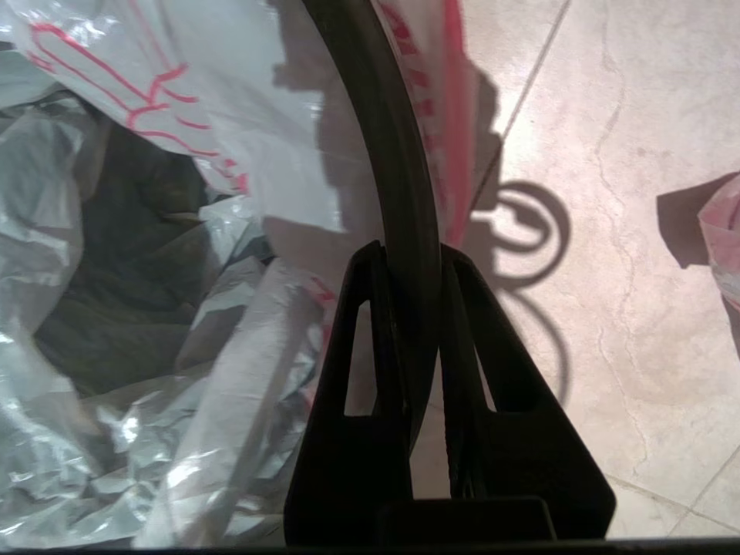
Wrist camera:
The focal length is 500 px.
point [658, 378] distance from lens	16.8 in
line length point [628, 383] to point [657, 531]	6.9 in
point [627, 106] camera depth	14.3 in
point [657, 531] depth value	19.0 in
point [658, 378] distance from point [627, 106]	9.1 in
distance camera to point [495, 250]	16.1 in
point [655, 323] ↔ point [517, 210] distance	6.0 in
point [517, 210] distance from viewpoint	15.7 in
